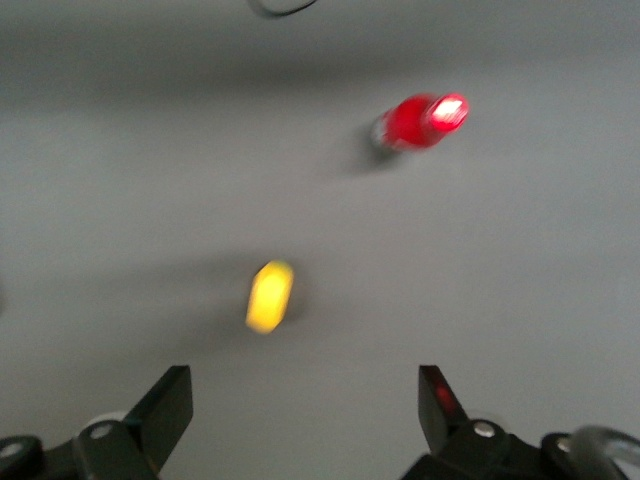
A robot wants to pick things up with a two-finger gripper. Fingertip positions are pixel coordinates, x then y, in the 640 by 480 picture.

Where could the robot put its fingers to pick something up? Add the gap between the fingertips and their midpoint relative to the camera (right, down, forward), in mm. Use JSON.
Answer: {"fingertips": [[244, 289], [292, 301]], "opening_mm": 56, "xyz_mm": [-64, 64, 446]}

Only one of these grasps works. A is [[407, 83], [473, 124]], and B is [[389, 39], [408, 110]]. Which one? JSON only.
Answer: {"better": "A", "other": "finger_hits_object"}

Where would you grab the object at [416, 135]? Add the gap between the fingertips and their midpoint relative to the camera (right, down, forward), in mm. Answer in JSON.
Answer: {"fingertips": [[413, 90], [432, 157]], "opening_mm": 57, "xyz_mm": [83, -97, 321]}

